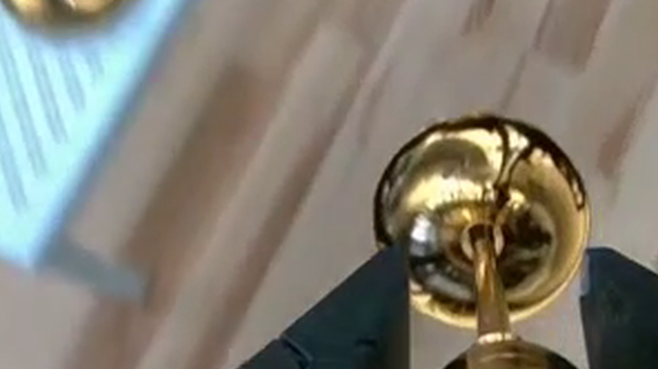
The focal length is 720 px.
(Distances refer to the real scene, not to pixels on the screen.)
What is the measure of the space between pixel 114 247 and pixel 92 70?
0.166m

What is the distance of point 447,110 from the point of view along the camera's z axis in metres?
0.476

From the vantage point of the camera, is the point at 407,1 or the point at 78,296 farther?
the point at 407,1

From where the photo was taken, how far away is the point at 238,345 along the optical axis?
1.461 ft

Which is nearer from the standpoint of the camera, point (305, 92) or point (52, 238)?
point (52, 238)

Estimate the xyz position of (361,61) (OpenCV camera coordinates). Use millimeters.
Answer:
(23, -84, 489)

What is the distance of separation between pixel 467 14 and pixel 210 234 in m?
0.228

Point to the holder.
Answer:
(483, 243)

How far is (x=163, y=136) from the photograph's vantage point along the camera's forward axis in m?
0.484

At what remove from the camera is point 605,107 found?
46.9cm

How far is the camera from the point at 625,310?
83 millimetres

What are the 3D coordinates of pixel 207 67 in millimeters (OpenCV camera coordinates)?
(-79, -78, 495)

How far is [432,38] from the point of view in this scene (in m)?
0.490

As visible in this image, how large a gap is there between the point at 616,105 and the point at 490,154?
0.304m

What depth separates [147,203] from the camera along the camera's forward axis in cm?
47.3

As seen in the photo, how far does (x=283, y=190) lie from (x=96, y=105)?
166mm

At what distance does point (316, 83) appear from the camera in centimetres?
48.7

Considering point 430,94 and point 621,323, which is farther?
point 430,94
